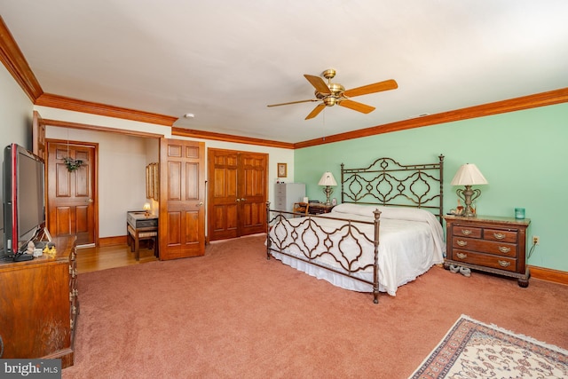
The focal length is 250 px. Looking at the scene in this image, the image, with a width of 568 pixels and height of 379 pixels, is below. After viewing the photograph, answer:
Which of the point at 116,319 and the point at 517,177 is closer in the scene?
the point at 116,319

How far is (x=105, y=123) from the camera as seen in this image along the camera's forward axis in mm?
3658

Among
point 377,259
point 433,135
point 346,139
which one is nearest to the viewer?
point 377,259

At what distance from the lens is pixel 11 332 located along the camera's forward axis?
5.05 ft

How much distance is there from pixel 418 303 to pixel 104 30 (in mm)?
3740

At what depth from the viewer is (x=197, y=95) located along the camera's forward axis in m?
3.20

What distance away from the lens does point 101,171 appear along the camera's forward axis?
509cm

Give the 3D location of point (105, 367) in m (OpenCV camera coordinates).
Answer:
(-1.24, 1.23, 1.70)

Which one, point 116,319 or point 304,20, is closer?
point 304,20

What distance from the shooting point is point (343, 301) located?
2.67 metres

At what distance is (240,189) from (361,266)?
3871mm

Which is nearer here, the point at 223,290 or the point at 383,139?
the point at 223,290

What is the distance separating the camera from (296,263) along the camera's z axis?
12.0 feet

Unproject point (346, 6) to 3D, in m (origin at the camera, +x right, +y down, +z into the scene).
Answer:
(0.41, -1.20, 1.61)

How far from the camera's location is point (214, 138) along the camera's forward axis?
219 inches

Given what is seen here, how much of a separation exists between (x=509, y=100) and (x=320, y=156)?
3.58 metres

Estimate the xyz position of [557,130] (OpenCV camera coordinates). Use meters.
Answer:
(3.45, -0.75, 3.10)

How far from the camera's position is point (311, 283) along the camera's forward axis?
10.3ft

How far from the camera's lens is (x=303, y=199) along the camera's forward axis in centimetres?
611

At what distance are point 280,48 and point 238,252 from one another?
3614mm

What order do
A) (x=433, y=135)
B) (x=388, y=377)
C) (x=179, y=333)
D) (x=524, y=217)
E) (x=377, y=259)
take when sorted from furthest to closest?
(x=433, y=135)
(x=524, y=217)
(x=377, y=259)
(x=179, y=333)
(x=388, y=377)

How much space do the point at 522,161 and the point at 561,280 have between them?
5.12ft

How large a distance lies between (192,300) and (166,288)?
53 centimetres
